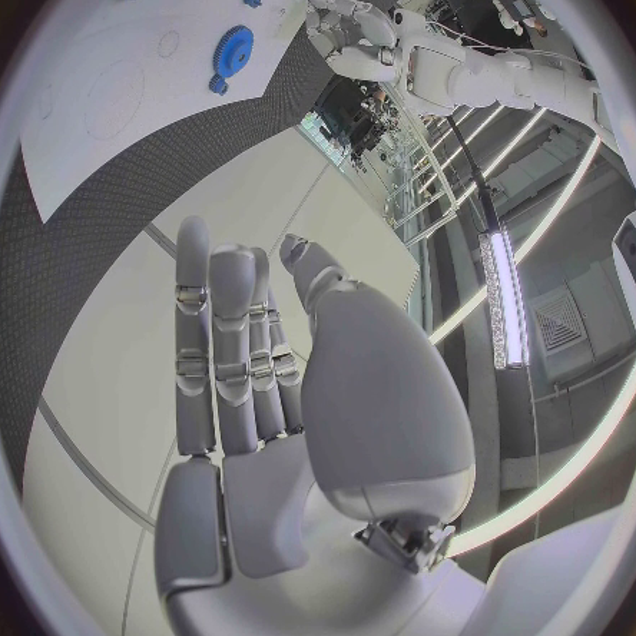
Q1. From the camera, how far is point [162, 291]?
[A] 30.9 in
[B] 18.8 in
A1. [A] 30.9 in

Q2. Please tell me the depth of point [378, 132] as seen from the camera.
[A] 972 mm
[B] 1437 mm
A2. [B] 1437 mm

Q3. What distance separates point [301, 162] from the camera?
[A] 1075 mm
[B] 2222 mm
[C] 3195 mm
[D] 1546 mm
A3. [A] 1075 mm

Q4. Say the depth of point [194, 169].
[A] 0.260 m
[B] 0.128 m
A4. [A] 0.260 m

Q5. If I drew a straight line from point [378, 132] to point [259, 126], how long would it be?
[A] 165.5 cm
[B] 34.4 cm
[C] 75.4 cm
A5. [A] 165.5 cm

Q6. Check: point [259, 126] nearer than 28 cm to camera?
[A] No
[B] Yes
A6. [A] No

